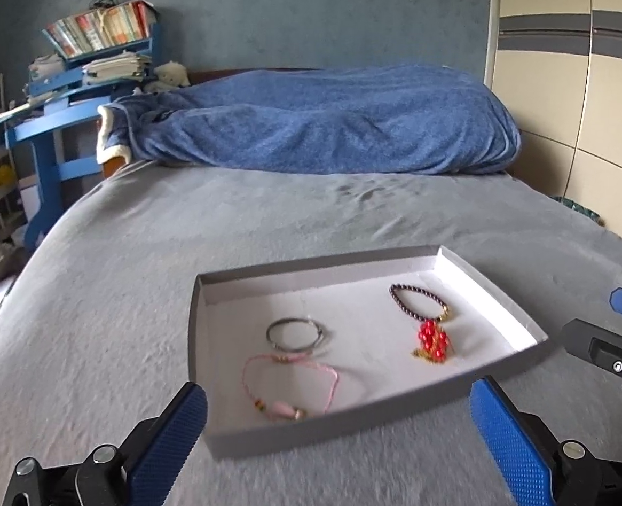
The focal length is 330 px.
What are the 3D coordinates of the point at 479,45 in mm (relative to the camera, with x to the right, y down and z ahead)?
(1015, -1364, 1588)

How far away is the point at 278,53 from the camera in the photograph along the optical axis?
1.497m

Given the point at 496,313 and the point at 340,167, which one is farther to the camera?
the point at 340,167

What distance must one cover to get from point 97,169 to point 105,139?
818 mm

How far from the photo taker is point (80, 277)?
367 mm

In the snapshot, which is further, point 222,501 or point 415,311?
point 415,311

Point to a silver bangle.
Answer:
(296, 335)

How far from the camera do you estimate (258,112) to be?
97.4cm

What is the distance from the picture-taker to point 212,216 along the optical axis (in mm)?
562

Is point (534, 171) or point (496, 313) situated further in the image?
point (534, 171)

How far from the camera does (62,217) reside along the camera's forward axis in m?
0.510

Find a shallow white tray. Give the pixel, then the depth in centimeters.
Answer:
(490, 290), 31.1 centimeters

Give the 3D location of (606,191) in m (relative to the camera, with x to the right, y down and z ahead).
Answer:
(1.268, -0.326, 0.985)

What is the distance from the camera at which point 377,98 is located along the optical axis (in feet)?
3.394

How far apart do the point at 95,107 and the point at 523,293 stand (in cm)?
150.5

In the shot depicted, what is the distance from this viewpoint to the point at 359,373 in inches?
9.89

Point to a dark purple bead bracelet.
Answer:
[417, 301]

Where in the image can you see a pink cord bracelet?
(289,388)

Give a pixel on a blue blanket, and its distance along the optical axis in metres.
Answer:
[329,121], 0.949 metres

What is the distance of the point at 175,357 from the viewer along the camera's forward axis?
0.263 m

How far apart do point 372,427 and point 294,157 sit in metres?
0.845

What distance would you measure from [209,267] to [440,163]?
0.801m
